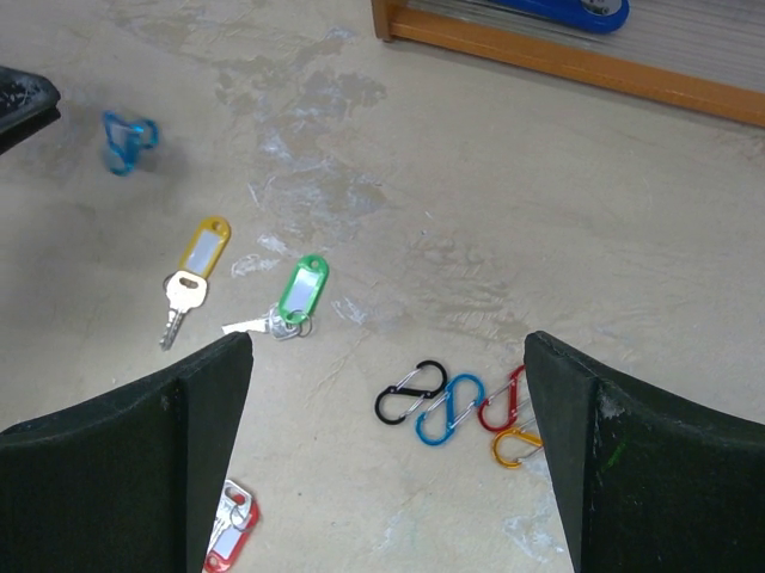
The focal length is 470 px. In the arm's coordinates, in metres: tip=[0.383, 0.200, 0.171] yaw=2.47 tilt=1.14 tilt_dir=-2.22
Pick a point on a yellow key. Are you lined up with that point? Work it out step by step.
Yellow key: pixel (200, 257)
Spot straight below the gripper: (406, 375)
Offset right in the picture ≈ -0.139 m
Offset up in the picture ≈ 0.081 m
Picture right, in the arm's axes = (cos(yaw), sin(yaw)) = (cos(2.47), sin(2.47)) = (-0.783, 0.622)
Picture up, in the arm's axes = (-sin(yaw), cos(yaw)) = (-0.622, -0.783)
Move = offset right · picture right + offset up · picture up = -0.139 · (-0.783, 0.622) + 0.081 · (-0.622, -0.783) = (0.058, -0.150) m
New position = tip + move = (0.383, 0.200) + (0.058, -0.150) = (0.441, 0.050) m
Length of the move = √(0.058² + (-0.150)²) = 0.161 m
Lined up (within 0.02 m)? 0.161 ≥ 0.02, so no
